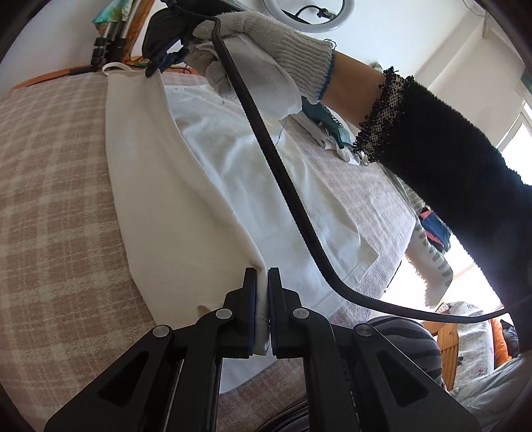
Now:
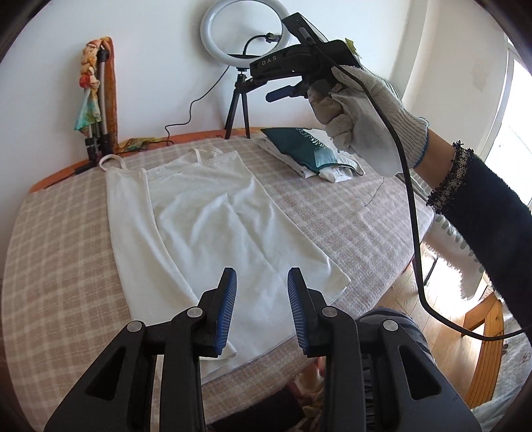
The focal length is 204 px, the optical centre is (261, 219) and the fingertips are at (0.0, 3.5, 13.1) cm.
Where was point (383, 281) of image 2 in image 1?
[393, 265]
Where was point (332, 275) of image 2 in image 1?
[362, 247]
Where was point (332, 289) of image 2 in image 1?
[365, 260]
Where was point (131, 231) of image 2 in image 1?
[140, 139]
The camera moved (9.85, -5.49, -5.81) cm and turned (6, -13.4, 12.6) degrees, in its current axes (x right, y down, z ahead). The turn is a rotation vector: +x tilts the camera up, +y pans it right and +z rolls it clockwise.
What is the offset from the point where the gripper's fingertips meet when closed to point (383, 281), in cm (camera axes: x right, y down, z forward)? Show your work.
Match in image 1: (393, 265)
Lens distortion: too large to triangulate
Depth by eye ≈ 27.7 cm
Right of the camera ≈ 19.7 cm
Down from the camera ≈ 10.2 cm
From the fingertips = (right, down, depth) − fingertips = (19.7, 10.2, 27.7) − (0.0, 3.5, 13.1) = (19.7, 6.7, 14.6) cm
Would the fingertips close on that exact spot? no
